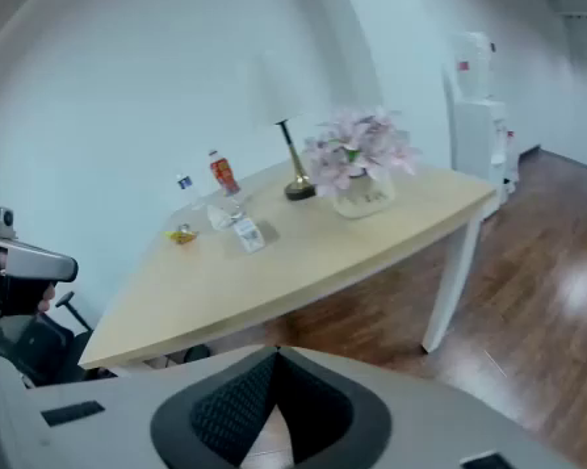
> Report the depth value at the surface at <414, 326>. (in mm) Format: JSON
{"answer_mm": 876}
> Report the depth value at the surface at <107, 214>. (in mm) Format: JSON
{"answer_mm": 1049}
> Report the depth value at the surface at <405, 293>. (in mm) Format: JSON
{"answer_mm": 1057}
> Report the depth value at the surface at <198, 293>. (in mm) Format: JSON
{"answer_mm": 325}
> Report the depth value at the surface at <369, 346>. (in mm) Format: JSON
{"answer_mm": 872}
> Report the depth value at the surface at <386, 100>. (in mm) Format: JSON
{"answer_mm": 949}
